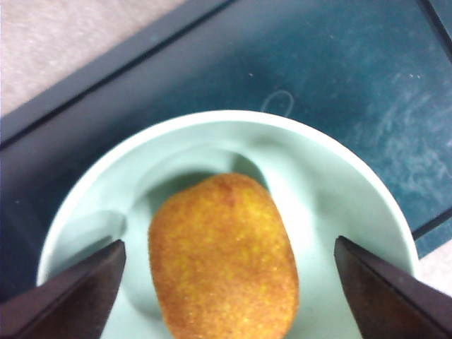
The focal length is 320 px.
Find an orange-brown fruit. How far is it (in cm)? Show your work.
Pixel: (222, 262)
Edges: (150, 256), (293, 256)
Span in pixels = 293 - 150 = 143 px
Physical span ≈ 5.3 cm
Depth = focal length · physical span / span in pixels = 320 · 5.3 / 143 = 11.9 cm
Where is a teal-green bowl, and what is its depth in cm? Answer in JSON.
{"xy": [339, 191], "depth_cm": 12.4}
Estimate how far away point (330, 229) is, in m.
0.140
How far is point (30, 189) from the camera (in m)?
0.161
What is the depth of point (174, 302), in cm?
11.0
